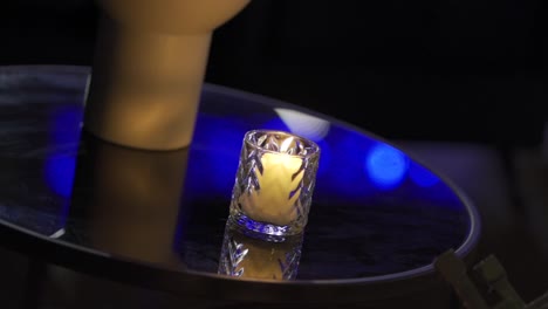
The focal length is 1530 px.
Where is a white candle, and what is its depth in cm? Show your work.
Pixel: (275, 190)
Endpoints: (264, 221), (288, 155)
Size in pixels = √((288 − 264)² + (221 − 155)²) = 70 px
Physical size ≈ 5.6 cm
Depth = focal length × physical size / size in pixels = 1530 × 5.6 / 70 = 122.4 cm
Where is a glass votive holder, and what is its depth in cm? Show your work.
Pixel: (274, 184)
Endpoints: (262, 239), (286, 132)
Size in pixels = √((286 − 262)² + (239 − 132)²) = 110 px
Physical size ≈ 8.6 cm
Depth = focal length × physical size / size in pixels = 1530 × 8.6 / 110 = 119.6 cm
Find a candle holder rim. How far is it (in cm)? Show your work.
Pixel: (308, 141)
Endpoints: (244, 135), (320, 150)
Size in pixels = √((320 − 244)² + (150 − 135)²) = 77 px
Physical size ≈ 6.3 cm
Depth = focal length × physical size / size in pixels = 1530 × 6.3 / 77 = 125.2 cm
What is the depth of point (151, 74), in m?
1.326
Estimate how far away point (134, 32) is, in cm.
131.1
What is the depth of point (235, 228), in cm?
120.1
